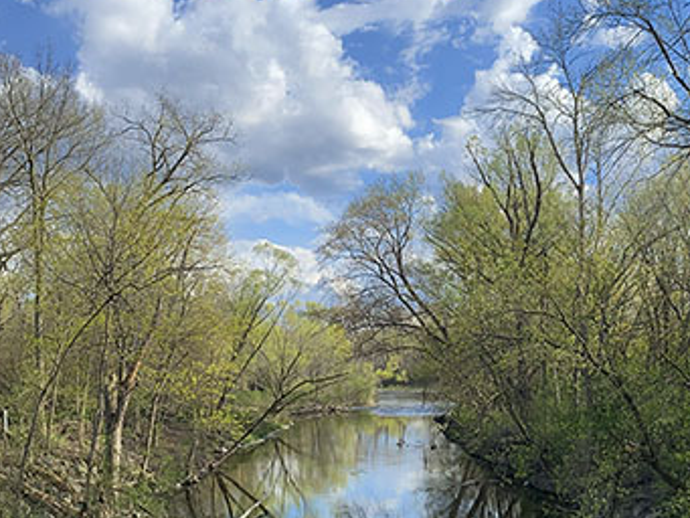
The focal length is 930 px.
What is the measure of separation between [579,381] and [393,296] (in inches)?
458

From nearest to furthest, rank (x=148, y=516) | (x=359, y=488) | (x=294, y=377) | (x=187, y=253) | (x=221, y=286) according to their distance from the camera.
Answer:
(x=148, y=516)
(x=187, y=253)
(x=221, y=286)
(x=359, y=488)
(x=294, y=377)

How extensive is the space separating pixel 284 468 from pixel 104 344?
1510cm

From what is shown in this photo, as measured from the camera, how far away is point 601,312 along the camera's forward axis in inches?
744

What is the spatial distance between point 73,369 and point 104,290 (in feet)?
11.5

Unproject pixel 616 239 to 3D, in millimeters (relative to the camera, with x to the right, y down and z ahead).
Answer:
(7683, -518, 26955)

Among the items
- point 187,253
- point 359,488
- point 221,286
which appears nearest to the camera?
point 187,253

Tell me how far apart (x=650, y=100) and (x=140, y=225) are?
10.6 m

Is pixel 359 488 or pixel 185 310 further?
pixel 359 488

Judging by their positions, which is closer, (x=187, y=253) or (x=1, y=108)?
(x=187, y=253)

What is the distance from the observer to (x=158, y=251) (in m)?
17.6

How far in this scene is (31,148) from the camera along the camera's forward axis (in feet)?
82.0

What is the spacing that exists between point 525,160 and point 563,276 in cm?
1193

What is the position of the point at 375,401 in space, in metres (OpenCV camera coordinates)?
(1.71, 8.43, 54.58)

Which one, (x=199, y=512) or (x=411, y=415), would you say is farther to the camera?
(x=411, y=415)

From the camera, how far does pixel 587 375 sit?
20251 millimetres

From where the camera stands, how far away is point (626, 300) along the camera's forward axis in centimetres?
2064

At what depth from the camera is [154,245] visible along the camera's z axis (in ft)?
56.3

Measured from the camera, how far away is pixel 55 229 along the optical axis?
1880 centimetres

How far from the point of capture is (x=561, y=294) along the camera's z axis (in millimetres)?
20179

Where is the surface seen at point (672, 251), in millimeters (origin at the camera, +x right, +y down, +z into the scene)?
(6689, -123, 19429)

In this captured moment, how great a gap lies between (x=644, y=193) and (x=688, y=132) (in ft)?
29.7

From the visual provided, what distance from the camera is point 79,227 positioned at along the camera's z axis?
1718 cm
